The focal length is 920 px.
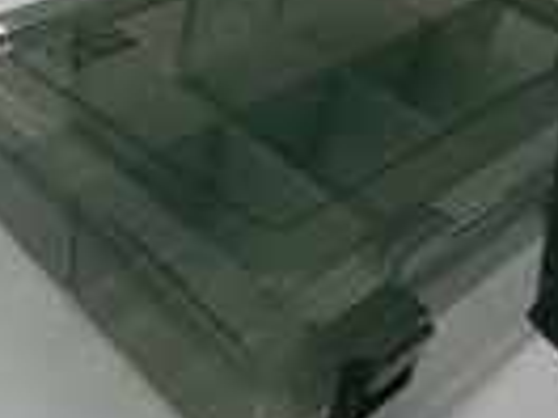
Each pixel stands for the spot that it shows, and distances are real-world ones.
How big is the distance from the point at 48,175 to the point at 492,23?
184 mm

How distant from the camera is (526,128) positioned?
249 mm

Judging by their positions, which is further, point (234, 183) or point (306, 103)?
point (306, 103)

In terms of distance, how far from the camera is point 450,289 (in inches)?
9.73

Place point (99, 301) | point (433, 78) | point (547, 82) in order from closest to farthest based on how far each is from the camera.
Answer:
1. point (99, 301)
2. point (547, 82)
3. point (433, 78)

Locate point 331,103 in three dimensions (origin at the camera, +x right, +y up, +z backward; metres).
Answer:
(0.015, 0.032, -0.277)

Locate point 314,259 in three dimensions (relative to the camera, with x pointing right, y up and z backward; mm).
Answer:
(7, -10, -203)

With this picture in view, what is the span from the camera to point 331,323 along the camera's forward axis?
19.9 centimetres

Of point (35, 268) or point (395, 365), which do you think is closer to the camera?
point (395, 365)

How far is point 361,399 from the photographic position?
0.22 meters

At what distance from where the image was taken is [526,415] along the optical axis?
0.808ft

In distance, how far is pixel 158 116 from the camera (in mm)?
246

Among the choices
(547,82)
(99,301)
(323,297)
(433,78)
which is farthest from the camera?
(433,78)

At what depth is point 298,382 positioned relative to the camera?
7.83 inches

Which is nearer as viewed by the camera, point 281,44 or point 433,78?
point 281,44

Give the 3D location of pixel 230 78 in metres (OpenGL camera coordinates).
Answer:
(-0.017, 0.044, -0.307)

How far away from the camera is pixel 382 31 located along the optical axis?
315 millimetres

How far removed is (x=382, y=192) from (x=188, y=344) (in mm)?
57

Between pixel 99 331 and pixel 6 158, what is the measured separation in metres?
0.05

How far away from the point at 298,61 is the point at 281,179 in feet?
0.20

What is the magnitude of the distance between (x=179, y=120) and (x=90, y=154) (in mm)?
33

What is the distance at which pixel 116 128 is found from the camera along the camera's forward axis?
0.24m

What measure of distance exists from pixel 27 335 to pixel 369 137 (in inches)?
4.48
